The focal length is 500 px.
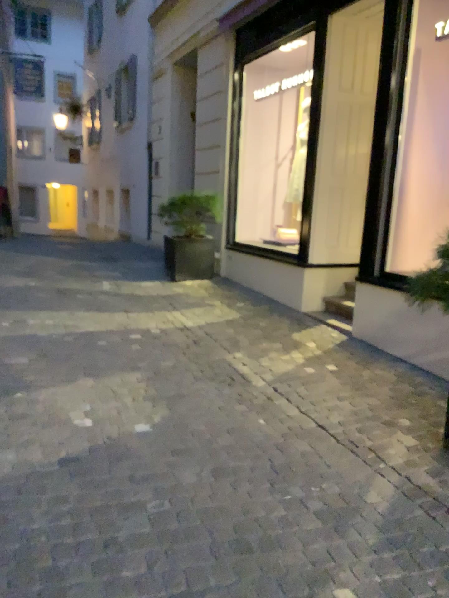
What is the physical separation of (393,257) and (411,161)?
2.93ft

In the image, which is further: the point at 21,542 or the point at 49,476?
the point at 49,476

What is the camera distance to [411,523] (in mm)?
2264

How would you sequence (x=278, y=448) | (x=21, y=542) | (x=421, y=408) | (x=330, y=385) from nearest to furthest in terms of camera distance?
(x=21, y=542), (x=278, y=448), (x=421, y=408), (x=330, y=385)

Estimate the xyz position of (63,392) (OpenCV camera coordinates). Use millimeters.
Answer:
(-993, 619, 3094)

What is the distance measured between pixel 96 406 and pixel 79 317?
6.69 feet

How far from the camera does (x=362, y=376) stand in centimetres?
388

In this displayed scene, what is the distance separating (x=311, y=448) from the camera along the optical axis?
9.20 feet

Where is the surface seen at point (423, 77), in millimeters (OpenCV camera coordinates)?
(1783, -1925, 4465)

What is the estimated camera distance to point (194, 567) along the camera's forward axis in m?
1.81

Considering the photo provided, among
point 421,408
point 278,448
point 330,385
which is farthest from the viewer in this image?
point 330,385

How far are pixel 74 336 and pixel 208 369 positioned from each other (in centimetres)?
122

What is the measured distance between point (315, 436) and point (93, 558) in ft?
5.06

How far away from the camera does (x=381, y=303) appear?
4.45 metres

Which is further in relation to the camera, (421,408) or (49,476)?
(421,408)

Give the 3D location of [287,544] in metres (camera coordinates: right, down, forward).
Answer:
(0.26, 1.01, 2.00)

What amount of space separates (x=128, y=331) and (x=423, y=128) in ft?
10.5

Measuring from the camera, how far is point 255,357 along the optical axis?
4.21 meters

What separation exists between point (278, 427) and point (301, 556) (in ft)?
3.58

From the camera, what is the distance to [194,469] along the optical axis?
244cm

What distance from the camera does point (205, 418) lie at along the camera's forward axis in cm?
301

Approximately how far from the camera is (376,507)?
234cm

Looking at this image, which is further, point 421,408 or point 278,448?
point 421,408
